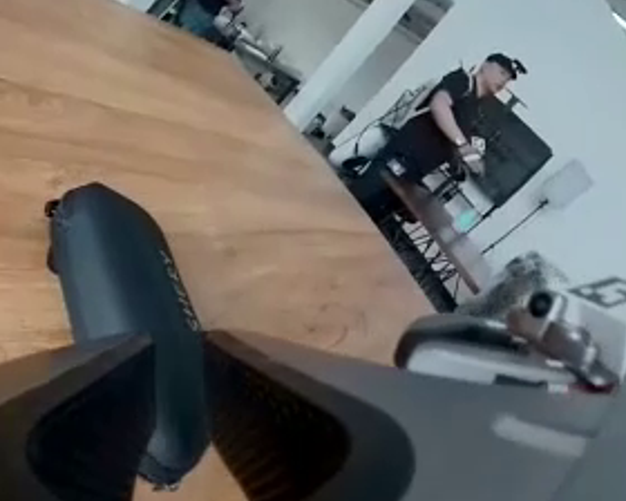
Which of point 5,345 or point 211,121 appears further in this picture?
point 211,121

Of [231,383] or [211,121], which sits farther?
[211,121]

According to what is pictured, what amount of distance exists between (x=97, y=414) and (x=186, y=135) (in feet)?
1.254

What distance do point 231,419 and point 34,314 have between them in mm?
129

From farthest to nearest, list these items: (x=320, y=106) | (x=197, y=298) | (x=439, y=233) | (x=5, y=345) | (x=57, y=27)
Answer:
(x=320, y=106), (x=439, y=233), (x=57, y=27), (x=197, y=298), (x=5, y=345)

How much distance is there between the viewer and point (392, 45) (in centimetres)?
401.5

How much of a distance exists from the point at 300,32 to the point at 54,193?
4632 mm

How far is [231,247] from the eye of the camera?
0.325m

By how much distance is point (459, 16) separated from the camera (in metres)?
3.040

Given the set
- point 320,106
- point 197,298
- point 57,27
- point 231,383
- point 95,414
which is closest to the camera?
point 95,414

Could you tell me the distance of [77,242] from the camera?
14.9cm

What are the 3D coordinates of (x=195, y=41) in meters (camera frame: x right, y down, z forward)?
(-0.267, -0.532, 0.723)

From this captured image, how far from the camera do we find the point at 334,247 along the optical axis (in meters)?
0.498

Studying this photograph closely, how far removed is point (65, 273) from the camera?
147 mm

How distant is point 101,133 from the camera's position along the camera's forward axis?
26.6cm

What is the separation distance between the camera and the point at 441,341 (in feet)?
0.645

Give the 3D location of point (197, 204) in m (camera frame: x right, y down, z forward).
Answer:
(-0.110, -0.043, 0.321)

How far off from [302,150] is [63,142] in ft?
1.679

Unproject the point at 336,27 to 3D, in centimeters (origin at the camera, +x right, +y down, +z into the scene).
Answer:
(48.1, -269.3, 383.6)

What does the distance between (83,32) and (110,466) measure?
0.546 metres

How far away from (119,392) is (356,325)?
0.352 meters

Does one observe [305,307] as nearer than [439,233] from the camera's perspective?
Yes

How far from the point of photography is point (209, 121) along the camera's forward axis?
0.463 metres
